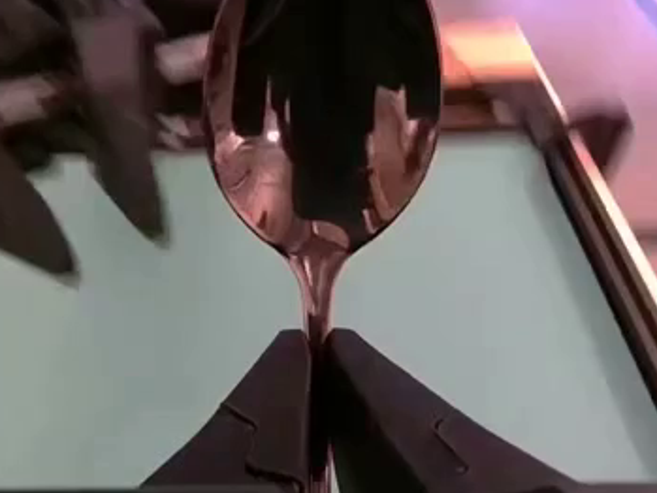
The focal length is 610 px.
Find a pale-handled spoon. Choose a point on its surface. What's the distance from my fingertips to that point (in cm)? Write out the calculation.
Where the fingertips would meet: pixel (334, 368), depth ≈ 10.9 cm
Pale-handled spoon: pixel (322, 78), depth ≈ 11.2 cm
Ahead = object depth − fingertip depth = 11.2 − 10.9 = 0.3 cm
Right of the fingertips ≈ -0.2 cm
Down from the fingertips ≈ -5.3 cm
Distance = √(ahead² + right² + down²) = √(0.3² + (-0.2)² + (-5.3)²) = 5.3 cm
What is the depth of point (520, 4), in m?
2.31
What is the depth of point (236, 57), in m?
0.11
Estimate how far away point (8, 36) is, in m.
0.20
